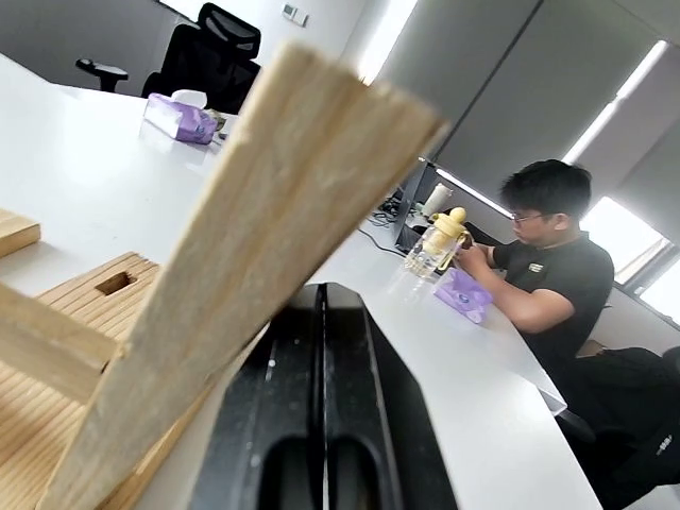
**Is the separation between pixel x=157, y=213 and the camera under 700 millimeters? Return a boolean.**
true

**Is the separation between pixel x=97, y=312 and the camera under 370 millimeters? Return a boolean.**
true

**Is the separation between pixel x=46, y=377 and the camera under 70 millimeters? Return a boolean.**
false

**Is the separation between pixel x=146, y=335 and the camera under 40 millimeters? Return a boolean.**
false

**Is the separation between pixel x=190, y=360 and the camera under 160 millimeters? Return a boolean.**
true

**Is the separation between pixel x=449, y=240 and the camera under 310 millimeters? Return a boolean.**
false

